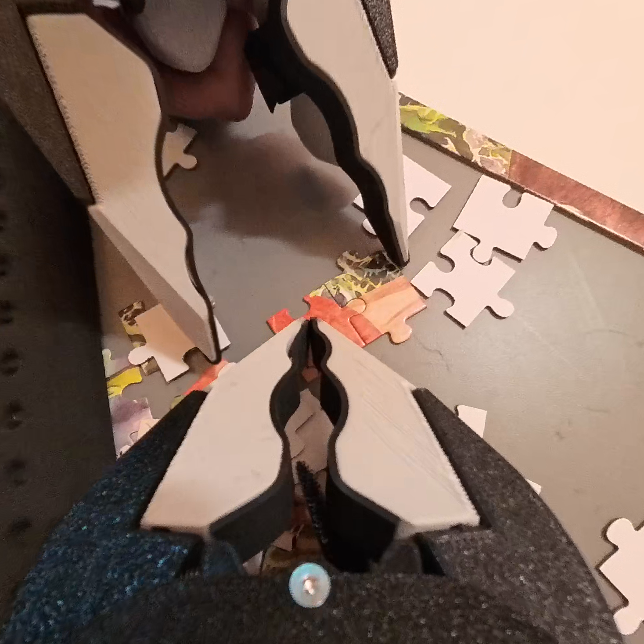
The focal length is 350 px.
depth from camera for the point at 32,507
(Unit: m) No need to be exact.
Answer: ~0.12 m
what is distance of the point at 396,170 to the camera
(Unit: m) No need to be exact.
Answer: ~0.14 m
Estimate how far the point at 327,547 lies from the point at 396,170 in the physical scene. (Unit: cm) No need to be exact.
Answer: ~14 cm
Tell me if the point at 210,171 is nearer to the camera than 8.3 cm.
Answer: no
